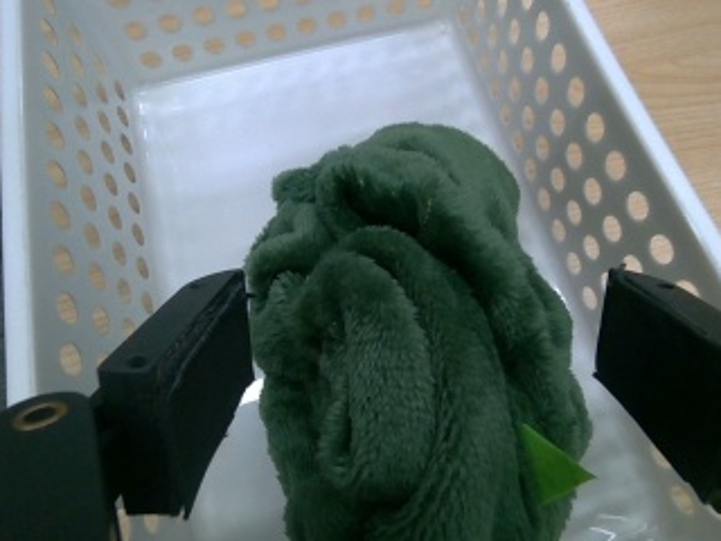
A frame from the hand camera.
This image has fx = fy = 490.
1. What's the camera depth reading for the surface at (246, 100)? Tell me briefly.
Estimated at 224 millimeters.
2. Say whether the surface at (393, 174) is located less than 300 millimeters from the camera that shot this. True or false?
true
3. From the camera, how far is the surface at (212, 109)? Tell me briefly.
Depth: 223 millimeters.
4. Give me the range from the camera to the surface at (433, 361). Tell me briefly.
Somewhere near 92 millimeters.
